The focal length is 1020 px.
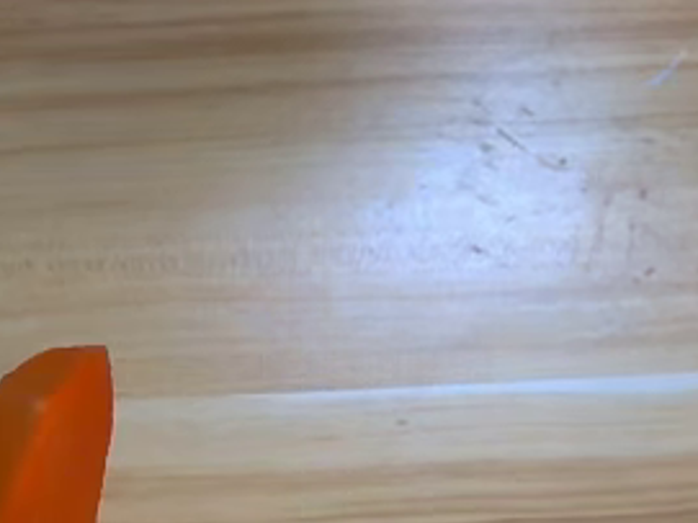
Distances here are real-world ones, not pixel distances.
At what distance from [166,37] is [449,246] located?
0.102 meters

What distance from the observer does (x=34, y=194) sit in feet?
0.976

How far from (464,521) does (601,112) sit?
0.459ft

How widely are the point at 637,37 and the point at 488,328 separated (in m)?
0.096

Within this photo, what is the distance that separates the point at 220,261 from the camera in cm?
30.6

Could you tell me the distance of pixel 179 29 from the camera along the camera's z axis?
11.28 inches

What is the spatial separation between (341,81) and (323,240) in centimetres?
4.7

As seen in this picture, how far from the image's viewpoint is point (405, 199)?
11.93 inches

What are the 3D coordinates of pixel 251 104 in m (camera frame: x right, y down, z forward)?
(-0.028, -0.045, 0.293)

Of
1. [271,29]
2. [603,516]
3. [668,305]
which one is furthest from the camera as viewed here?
[603,516]

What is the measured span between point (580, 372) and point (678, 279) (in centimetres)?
4.2

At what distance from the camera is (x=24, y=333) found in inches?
12.18

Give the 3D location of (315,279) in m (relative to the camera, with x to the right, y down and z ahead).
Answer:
(-0.010, 0.006, 0.309)

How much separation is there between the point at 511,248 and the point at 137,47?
0.124 metres

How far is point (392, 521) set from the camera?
33.4 cm

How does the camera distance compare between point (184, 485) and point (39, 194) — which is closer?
point (39, 194)

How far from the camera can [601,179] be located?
30.4 cm

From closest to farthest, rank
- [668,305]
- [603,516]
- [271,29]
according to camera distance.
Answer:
1. [271,29]
2. [668,305]
3. [603,516]

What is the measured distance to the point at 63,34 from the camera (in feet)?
0.936

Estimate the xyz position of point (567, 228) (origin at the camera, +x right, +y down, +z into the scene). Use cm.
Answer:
(6.6, -1.0, 30.8)

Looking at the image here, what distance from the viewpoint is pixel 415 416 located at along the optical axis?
12.73 inches

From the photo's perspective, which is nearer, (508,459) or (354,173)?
(354,173)

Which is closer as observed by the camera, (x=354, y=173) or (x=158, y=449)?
(x=354, y=173)
